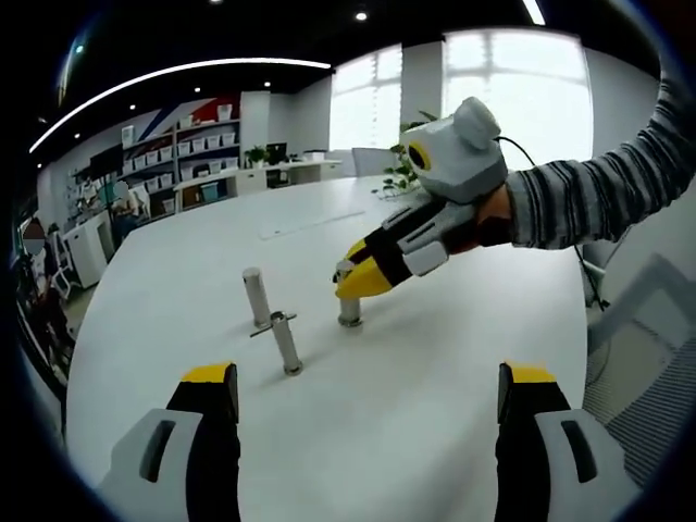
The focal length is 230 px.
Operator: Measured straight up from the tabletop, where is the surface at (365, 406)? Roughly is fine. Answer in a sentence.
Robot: It's 0 mm up.
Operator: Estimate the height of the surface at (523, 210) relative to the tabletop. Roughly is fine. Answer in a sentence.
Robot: It's 142 mm up.
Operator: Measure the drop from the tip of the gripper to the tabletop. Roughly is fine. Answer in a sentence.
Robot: The drop is 66 mm.
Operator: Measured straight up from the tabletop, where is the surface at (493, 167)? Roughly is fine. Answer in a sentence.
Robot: It's 172 mm up.
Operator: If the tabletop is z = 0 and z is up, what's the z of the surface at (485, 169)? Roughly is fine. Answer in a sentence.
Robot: Its height is 168 mm.
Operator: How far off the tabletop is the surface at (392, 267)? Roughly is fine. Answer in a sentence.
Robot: Its height is 84 mm.
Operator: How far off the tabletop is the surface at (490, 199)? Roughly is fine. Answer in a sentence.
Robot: Its height is 145 mm.
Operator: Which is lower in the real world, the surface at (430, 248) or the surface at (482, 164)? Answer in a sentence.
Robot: The surface at (430, 248) is lower.
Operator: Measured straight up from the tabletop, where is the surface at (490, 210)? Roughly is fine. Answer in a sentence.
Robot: It's 136 mm up.
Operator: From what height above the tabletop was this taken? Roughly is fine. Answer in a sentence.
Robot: It's 173 mm up.
